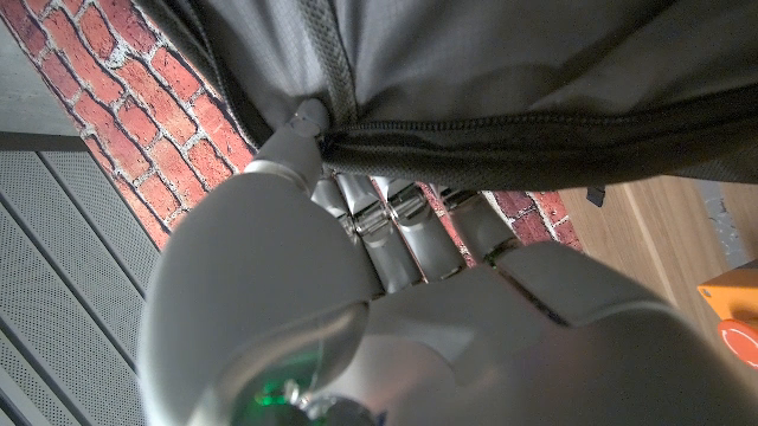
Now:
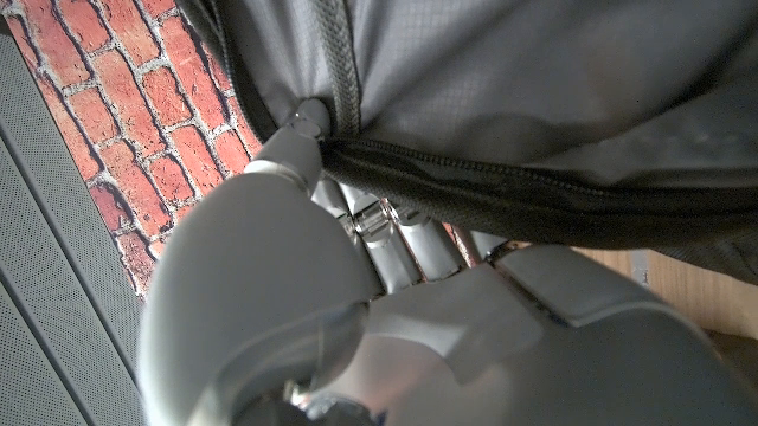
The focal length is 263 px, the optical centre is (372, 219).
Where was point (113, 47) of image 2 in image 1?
[162, 137]
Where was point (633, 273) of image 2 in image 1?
[705, 207]
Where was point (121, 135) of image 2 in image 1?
[181, 206]
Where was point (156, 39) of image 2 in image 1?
[192, 118]
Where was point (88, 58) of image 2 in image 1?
[146, 151]
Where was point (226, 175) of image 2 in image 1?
hidden
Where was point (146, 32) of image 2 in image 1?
[183, 115]
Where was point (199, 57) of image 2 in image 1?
[228, 121]
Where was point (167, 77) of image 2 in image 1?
[206, 147]
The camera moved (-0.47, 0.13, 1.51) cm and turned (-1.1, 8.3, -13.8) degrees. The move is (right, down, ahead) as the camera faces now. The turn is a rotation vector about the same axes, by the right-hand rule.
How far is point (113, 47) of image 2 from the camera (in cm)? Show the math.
Match in image 1: (162, 137)
Lens distortion: small, but non-square pixels can throw off triangulation
Depth: about 48.3 cm
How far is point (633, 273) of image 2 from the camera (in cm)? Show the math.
Match in image 1: (705, 207)
Lens distortion: small
With the camera's turn undone = (705, 207) rotated by (1.1, -8.3, 13.8) degrees = (616, 268)
Shift in x = 616 - 633 = -17 px
Pixels from centre = 616 - 372 = 244 px
Depth = (focal length * move right - pixels from centre * move ahead) / shift = (263 * (-0.47) - 244 * 1.51) / (-17) = (-123.61 - 368.44) / (-17) = -492.05 / (-17) = 28.9 cm
